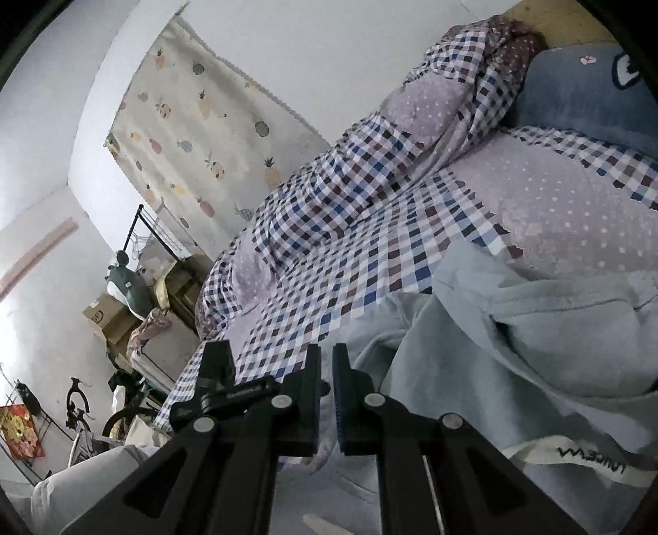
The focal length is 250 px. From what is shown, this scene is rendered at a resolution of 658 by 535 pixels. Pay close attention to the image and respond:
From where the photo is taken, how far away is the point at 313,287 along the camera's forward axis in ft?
2.17

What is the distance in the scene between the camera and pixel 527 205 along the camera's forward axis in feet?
0.96

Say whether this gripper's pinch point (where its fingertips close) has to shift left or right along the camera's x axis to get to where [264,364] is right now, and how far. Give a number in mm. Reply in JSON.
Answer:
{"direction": "left", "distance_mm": 136}

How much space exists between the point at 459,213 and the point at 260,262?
712 millimetres

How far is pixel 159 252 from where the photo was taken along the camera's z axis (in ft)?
5.53

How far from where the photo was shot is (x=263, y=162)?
119.7 cm

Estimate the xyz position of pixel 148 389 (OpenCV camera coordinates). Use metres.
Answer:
(-1.334, 0.783, 1.471)

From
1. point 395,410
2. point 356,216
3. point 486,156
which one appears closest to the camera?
point 395,410

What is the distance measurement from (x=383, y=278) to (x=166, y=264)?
5.974 ft

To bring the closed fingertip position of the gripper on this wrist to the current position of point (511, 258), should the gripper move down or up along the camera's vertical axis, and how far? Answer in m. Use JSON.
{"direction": "up", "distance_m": 0.073}

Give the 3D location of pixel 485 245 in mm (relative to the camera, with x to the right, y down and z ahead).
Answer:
(234, -59, 318)

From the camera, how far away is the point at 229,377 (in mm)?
240

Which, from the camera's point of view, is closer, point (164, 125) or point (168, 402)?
point (168, 402)

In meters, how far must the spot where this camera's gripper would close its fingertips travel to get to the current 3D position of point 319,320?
0.38

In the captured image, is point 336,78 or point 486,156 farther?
point 336,78

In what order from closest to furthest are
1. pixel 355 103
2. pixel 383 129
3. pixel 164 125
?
pixel 383 129 → pixel 355 103 → pixel 164 125

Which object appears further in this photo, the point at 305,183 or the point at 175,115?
the point at 175,115

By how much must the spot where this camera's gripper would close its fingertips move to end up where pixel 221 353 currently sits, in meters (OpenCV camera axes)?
(-0.118, 0.040, 0.136)

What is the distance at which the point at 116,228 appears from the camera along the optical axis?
5.618 feet

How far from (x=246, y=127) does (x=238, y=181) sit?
308mm

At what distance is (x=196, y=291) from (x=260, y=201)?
775 mm

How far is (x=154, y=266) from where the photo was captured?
165.4cm

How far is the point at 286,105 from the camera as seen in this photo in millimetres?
1008

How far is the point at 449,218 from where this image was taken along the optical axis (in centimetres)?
43.7

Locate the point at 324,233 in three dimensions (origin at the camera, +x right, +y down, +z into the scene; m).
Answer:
(-0.002, -0.173, 0.833)

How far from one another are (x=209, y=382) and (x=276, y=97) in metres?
1.28

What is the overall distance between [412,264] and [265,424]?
0.40 meters
